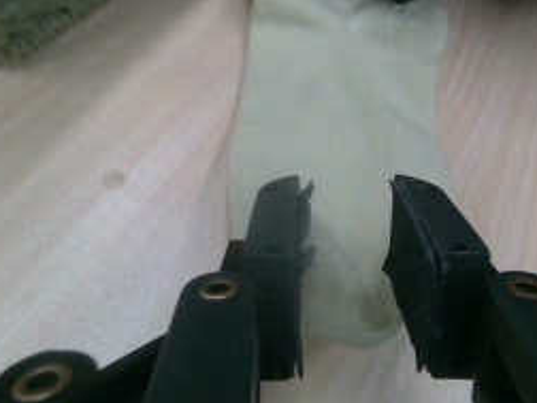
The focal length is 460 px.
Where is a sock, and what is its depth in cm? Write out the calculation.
Position in the image: (335, 122)
Edge pixels: (231, 144), (444, 165)
Size in pixels = √((444 − 231)² + (165 − 144)²) = 214 px
Real size ≈ 8.0 cm
Distance = focal length × real size ÷ size in pixels = 460 × 8.0 ÷ 214 = 17.2 cm
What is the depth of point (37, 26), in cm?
14.7
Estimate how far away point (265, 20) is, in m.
0.190
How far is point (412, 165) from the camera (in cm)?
17.0
